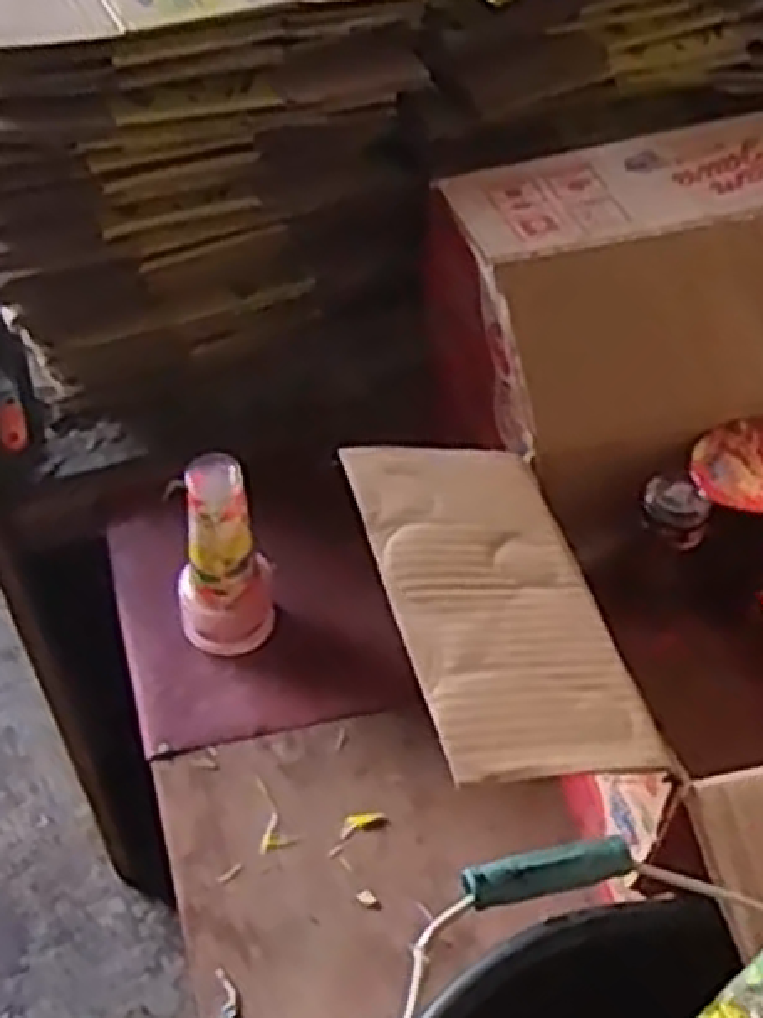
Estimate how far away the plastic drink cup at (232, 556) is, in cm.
91.1
